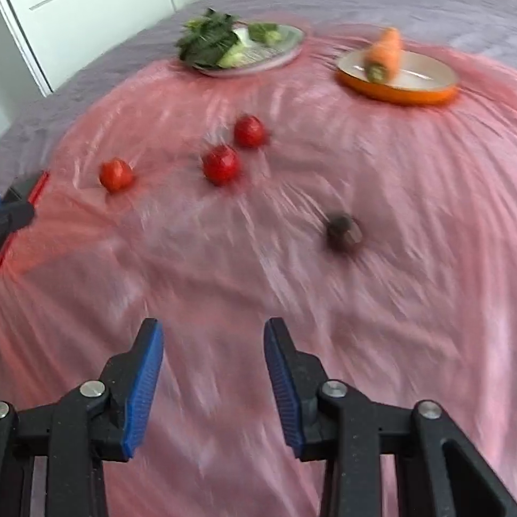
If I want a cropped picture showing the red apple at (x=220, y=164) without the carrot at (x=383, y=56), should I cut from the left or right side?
right
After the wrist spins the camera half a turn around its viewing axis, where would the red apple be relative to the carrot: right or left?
right
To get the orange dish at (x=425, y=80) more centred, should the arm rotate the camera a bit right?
yes
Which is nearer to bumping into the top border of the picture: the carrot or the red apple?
the carrot
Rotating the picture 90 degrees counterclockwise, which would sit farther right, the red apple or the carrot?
the red apple
